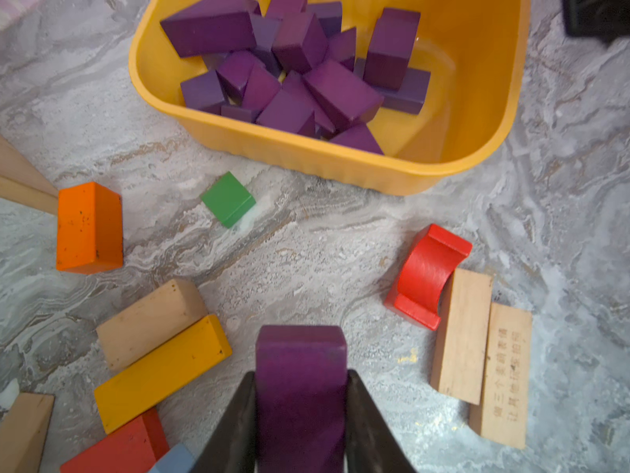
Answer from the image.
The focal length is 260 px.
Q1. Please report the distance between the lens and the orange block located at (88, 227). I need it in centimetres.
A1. About 18.4 cm.

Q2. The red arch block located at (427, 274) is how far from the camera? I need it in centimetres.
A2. About 18.1 cm.

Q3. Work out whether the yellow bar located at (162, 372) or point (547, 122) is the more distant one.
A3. Point (547, 122).

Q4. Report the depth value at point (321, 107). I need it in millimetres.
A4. About 205 mm.

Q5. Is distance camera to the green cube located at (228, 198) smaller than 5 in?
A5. No.

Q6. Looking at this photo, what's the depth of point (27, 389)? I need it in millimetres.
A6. About 189 mm.

